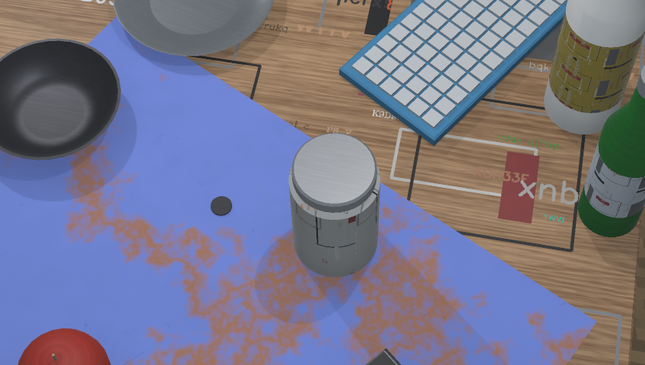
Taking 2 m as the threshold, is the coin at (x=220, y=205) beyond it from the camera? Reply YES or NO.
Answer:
NO
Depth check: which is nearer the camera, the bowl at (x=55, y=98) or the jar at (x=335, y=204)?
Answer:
The jar
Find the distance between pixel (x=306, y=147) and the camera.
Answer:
1.11 m
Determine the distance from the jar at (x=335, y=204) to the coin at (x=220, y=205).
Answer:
0.19 m
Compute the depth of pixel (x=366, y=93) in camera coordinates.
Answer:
1.30 m
